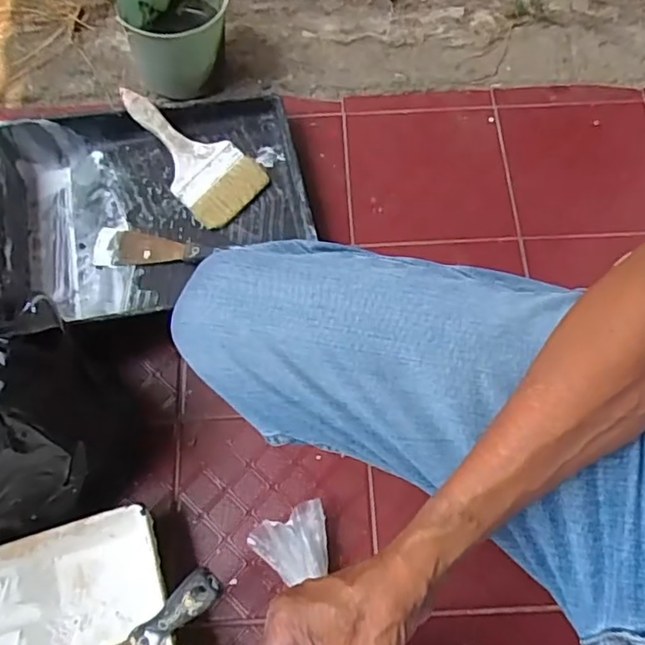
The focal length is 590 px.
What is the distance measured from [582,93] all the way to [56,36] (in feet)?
2.41

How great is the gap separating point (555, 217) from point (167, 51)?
20.06 inches

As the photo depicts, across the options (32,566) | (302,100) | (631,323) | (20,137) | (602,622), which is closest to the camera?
(631,323)

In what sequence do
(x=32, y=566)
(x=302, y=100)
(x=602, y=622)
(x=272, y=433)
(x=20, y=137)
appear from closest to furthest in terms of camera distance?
(x=602, y=622) < (x=272, y=433) < (x=32, y=566) < (x=20, y=137) < (x=302, y=100)

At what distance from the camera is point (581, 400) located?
0.31 m

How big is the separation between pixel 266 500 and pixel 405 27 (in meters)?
0.69

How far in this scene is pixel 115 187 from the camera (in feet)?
2.37

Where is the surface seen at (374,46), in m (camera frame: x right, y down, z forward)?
(0.074, -0.394, 0.850)

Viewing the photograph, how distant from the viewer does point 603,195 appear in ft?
2.43

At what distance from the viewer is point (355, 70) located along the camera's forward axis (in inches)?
32.65

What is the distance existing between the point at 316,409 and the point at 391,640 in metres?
0.14

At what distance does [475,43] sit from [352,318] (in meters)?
0.64

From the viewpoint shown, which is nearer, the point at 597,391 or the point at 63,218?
the point at 597,391

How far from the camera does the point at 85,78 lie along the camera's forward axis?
813 mm

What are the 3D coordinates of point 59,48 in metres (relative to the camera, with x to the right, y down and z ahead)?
(-0.368, -0.383, 0.831)

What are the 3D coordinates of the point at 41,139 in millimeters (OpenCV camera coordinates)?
(-342, -222, 721)

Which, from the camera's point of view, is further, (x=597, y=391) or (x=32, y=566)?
(x=32, y=566)

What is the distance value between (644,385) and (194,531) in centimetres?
45.8

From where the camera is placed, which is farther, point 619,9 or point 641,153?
point 619,9

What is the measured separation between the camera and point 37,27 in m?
0.86

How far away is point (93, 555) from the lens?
0.59m

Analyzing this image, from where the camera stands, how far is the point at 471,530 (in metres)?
0.32

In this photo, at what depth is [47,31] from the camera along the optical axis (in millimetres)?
857
